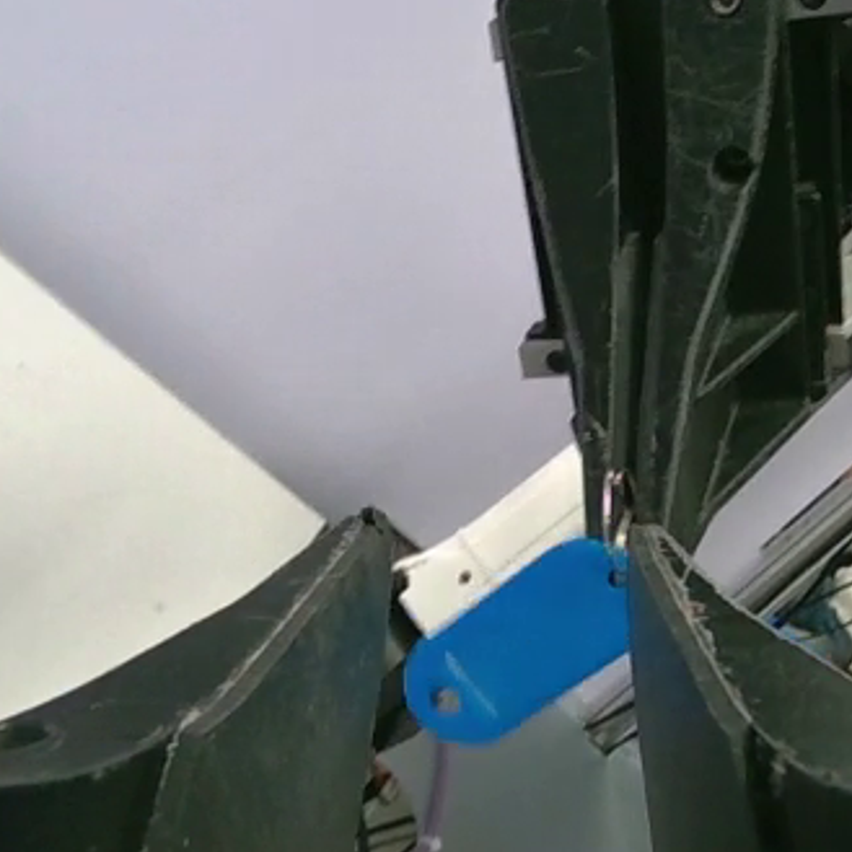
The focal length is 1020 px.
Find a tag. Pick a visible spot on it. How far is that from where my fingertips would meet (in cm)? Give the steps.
Where the fingertips would meet: at (501, 540), depth ≈ 14.9 cm
Tag: at (550, 630), depth ≈ 17.2 cm
Forward = object depth - fingertip depth = 17.2 - 14.9 = 2.3 cm
Right of the fingertips ≈ 0.7 cm
Down from the fingertips ≈ 1.8 cm
Distance = √(forward² + right² + down²) = √(2.3² + 0.7² + 1.8²) = 3.0 cm
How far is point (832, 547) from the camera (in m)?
0.844
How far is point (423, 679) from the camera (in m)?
0.178
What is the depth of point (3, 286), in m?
0.795
